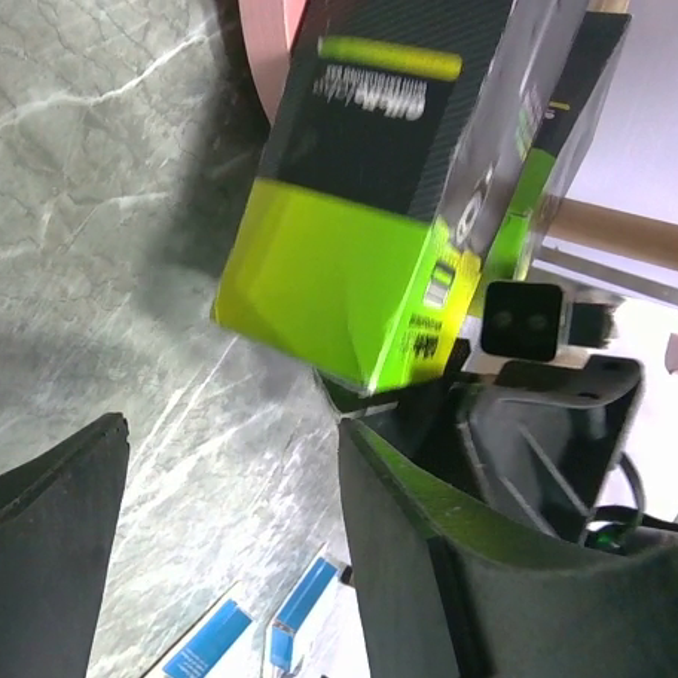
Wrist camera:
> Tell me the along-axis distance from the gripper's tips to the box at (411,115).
About 2.1 inches
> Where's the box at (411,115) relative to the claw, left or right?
Right
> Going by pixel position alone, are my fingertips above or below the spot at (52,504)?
Above
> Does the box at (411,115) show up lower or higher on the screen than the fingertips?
Higher
